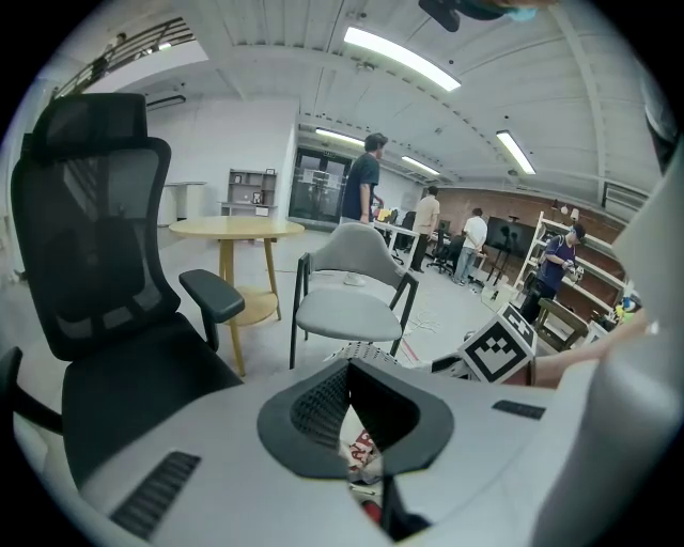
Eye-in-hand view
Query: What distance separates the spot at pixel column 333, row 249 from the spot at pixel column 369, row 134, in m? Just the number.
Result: 3.96
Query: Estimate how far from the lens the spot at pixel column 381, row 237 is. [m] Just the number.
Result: 0.86
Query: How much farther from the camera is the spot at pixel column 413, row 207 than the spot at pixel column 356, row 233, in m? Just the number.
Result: 4.38
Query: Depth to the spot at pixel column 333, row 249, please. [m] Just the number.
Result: 0.82
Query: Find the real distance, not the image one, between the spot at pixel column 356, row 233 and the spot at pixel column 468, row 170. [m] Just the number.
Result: 4.75
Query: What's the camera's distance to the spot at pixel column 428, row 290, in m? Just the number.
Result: 2.29
